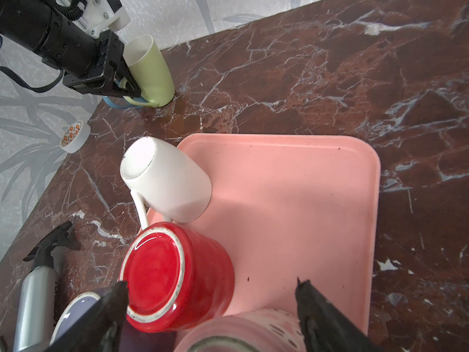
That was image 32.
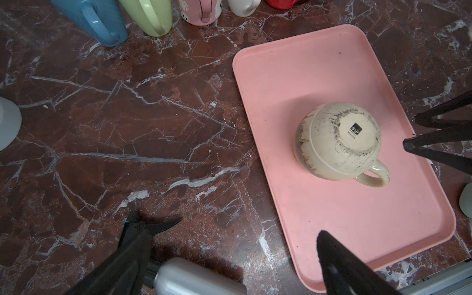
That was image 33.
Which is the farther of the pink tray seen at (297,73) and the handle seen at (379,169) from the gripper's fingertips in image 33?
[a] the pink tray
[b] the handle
[a]
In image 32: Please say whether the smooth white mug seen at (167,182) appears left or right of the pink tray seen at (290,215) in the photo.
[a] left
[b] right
[a]
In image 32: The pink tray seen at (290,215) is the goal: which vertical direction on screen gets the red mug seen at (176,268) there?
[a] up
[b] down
[a]
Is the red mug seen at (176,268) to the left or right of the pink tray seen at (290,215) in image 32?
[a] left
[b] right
[a]
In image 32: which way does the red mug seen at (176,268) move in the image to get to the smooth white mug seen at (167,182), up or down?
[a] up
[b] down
[a]
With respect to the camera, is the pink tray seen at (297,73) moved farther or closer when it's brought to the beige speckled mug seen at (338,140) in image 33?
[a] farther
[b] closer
[b]
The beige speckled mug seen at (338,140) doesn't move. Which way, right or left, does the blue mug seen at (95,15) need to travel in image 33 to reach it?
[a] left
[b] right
[b]
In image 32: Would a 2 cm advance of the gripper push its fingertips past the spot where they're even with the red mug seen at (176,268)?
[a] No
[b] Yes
[a]
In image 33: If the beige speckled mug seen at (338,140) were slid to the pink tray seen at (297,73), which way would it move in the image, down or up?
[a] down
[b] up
[b]
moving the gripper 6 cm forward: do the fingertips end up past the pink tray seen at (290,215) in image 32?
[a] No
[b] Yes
[a]
